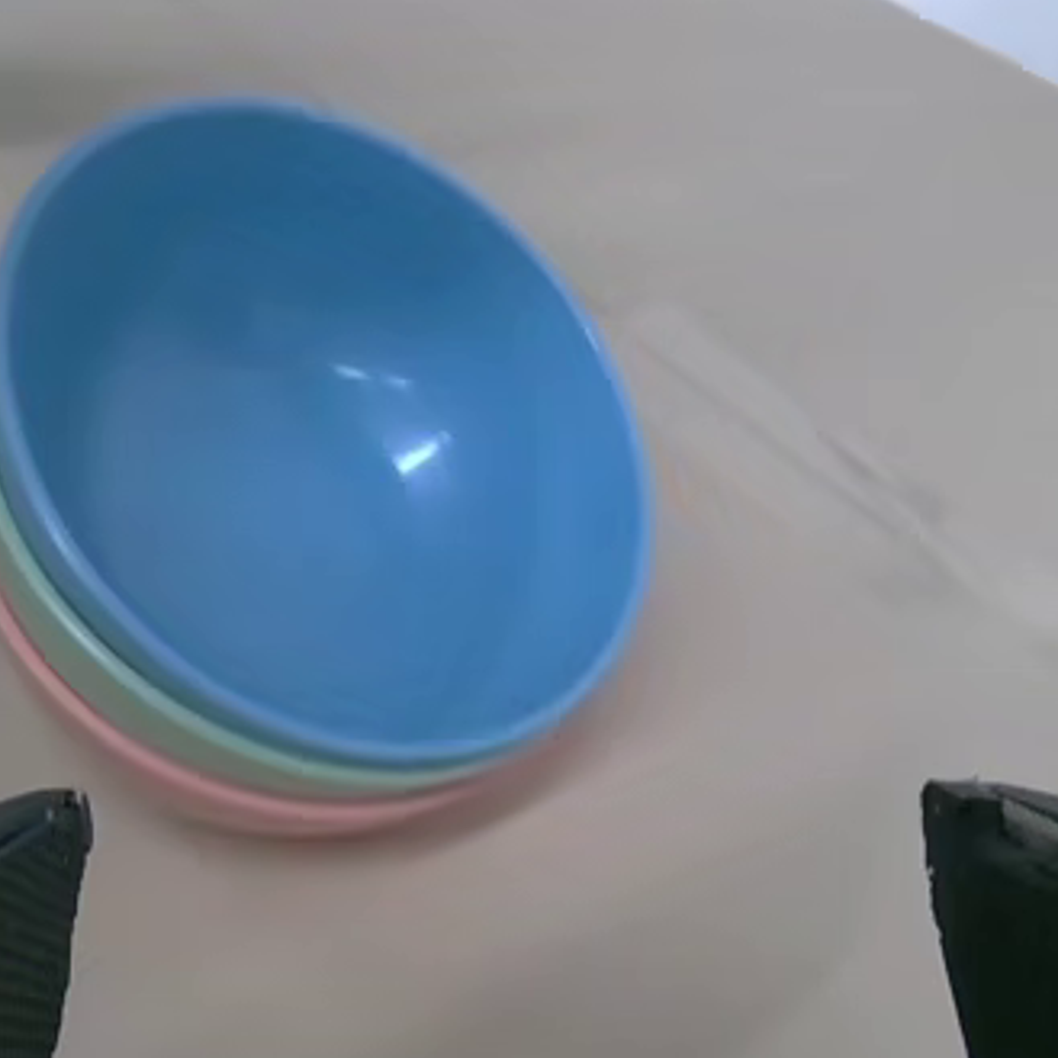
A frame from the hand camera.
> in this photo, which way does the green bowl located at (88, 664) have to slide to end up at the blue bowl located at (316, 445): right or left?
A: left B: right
B
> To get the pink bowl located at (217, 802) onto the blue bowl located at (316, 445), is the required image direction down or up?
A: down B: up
B
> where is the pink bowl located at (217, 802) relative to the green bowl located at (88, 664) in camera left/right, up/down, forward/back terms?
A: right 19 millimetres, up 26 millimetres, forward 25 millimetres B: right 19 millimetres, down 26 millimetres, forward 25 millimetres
B
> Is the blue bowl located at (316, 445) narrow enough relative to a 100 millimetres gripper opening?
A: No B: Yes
A
